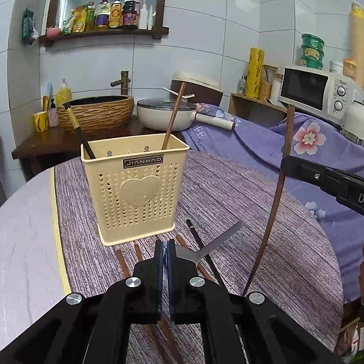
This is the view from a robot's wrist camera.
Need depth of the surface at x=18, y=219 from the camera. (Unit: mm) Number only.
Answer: 282
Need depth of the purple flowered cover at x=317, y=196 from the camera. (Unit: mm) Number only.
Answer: 598
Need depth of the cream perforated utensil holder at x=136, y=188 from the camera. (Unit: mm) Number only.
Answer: 250
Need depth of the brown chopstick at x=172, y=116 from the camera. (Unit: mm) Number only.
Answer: 305
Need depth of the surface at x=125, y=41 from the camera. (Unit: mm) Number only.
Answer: 883
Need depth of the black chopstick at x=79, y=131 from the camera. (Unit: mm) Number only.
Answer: 235
